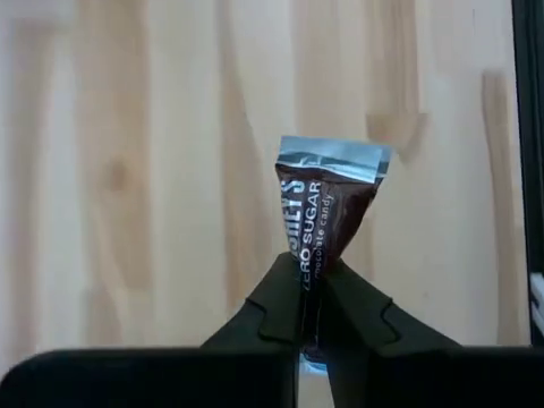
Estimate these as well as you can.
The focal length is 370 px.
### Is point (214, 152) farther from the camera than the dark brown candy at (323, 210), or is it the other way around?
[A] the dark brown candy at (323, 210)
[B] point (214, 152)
[B] point (214, 152)

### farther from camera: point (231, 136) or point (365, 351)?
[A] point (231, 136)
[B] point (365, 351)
[A] point (231, 136)

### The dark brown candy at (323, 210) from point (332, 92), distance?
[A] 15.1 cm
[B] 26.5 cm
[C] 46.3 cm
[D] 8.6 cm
[A] 15.1 cm

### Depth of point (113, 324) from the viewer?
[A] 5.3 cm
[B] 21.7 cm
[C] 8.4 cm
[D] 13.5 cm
[B] 21.7 cm

